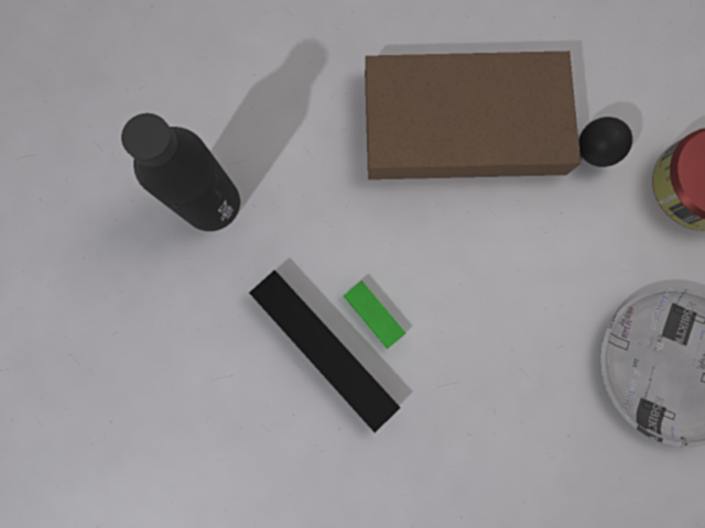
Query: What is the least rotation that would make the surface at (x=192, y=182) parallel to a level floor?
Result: Around 67°.
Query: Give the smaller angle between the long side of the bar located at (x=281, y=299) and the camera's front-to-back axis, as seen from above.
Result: Around 42°.
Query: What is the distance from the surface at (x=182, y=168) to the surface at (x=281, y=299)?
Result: Around 14.0 centimeters.
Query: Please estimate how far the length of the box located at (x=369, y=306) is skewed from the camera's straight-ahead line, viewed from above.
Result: Around 39°.
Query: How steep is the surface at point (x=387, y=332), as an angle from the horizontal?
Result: Around 0°.
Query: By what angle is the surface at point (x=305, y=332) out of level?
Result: Around 0°.
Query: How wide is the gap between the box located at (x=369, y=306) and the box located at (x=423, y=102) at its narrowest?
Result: Around 9.2 centimeters.
